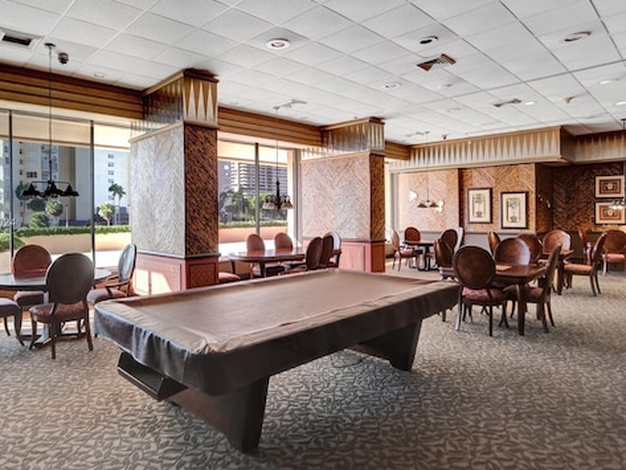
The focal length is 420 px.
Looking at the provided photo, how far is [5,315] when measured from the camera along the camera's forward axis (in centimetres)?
425

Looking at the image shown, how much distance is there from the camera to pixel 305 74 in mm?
5853

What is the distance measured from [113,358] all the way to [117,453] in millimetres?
1810

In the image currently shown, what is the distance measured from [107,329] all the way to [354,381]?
2.15 m

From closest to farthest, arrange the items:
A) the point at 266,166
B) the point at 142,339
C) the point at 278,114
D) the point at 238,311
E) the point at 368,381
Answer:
1. the point at 142,339
2. the point at 238,311
3. the point at 368,381
4. the point at 278,114
5. the point at 266,166

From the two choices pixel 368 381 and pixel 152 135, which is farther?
pixel 152 135

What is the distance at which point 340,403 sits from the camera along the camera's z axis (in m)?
3.33

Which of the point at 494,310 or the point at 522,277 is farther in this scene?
the point at 494,310

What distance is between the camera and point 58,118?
637 centimetres

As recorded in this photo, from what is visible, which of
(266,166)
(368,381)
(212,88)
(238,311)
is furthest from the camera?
(266,166)

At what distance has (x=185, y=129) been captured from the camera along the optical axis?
5648 mm

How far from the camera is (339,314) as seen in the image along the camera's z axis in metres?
2.68

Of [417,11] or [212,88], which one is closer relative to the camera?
[417,11]

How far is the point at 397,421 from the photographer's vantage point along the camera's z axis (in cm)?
308

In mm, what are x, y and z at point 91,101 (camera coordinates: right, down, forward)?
(-3282, -1986, 5832)

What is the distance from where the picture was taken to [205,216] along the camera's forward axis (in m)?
5.94

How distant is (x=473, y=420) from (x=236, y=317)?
1.83 meters

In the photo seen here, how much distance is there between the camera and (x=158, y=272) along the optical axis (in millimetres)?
6214

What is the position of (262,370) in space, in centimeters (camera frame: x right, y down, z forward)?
(-26, 69, 214)

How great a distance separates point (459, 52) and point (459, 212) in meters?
7.28

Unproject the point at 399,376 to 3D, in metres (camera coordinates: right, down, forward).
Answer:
(0.76, 1.27, 3.90)

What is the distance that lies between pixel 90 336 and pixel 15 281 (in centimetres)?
98

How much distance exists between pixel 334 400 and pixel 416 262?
8.73 meters
